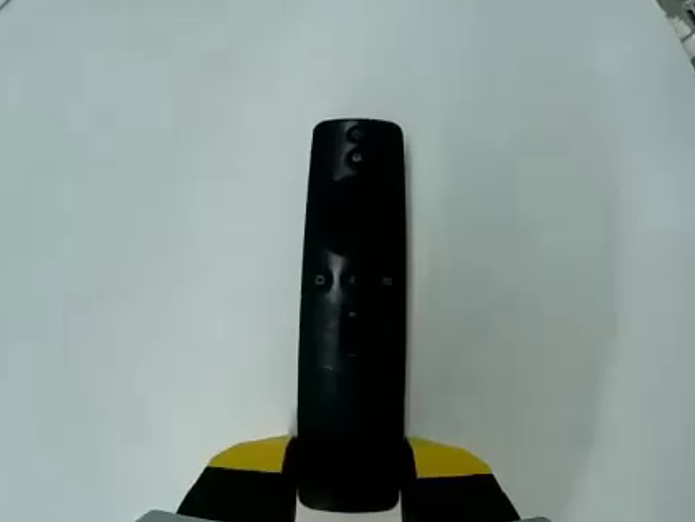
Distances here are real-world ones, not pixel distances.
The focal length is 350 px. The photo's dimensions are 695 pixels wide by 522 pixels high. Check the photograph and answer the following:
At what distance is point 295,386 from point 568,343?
116 mm

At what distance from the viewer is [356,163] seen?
0.119 meters

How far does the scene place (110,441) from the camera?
0.116 m

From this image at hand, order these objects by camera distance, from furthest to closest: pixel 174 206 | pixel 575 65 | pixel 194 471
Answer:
pixel 575 65 → pixel 174 206 → pixel 194 471

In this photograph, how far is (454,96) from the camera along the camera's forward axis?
0.501 feet

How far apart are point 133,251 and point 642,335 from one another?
0.249 meters

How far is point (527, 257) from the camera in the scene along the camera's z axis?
135mm

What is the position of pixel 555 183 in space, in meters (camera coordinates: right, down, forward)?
(0.099, -0.038, 0.144)

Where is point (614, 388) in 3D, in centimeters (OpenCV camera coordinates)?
(12.7, 6.0, 12.2)

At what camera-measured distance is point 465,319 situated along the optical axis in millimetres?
130

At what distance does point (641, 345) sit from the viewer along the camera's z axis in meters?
0.127

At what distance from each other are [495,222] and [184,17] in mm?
223

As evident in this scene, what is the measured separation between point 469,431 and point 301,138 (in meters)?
0.141

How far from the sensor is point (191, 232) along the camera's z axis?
13.6 centimetres

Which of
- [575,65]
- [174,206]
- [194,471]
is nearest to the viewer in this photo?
[194,471]

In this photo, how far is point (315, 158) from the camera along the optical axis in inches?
4.88

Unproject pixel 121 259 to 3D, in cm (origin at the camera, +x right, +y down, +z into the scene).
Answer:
(-10.2, -0.1, 13.4)

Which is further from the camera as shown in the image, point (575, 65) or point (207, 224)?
point (575, 65)

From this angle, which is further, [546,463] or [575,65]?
[575,65]

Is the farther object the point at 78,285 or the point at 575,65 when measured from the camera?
the point at 575,65

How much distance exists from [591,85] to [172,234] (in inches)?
9.85

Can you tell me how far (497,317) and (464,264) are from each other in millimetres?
25

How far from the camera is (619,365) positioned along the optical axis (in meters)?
0.125
